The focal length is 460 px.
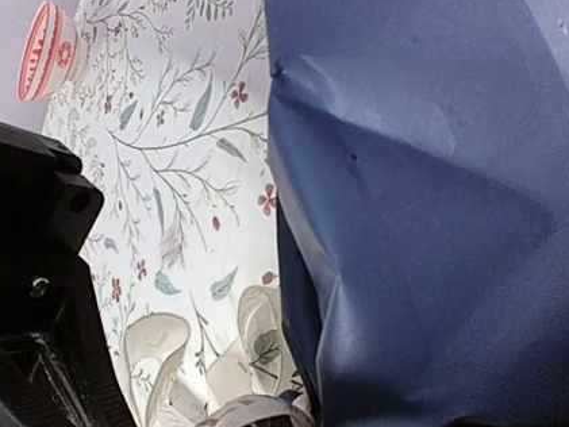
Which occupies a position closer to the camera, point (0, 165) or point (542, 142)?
point (542, 142)

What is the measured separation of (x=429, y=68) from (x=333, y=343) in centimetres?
6.0

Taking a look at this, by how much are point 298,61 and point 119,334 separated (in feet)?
0.926

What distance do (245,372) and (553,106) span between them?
18.2 cm

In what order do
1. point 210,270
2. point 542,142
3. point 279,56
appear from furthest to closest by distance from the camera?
point 210,270
point 279,56
point 542,142

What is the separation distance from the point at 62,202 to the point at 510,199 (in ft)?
0.385

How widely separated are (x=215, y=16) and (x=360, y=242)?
220 mm

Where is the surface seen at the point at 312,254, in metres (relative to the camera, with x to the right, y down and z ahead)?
(0.006, 0.009, 0.099)

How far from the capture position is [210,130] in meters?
0.254

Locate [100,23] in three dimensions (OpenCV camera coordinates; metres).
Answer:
(-0.191, -0.199, 0.428)

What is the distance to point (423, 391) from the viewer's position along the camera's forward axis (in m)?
0.087

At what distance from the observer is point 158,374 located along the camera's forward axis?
0.271 meters

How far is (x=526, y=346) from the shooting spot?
81 millimetres

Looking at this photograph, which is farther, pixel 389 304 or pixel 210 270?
pixel 210 270

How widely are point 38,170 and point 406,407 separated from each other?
0.379 feet

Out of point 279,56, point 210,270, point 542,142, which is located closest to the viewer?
point 542,142

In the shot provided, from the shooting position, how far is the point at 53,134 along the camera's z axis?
51.0cm

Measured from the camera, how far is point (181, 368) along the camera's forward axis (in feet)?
0.834

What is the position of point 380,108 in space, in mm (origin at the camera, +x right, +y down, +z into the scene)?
(20, -21, 93)

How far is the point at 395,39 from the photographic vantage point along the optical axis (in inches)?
3.56

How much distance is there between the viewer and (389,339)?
88mm

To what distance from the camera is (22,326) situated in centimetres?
11.4
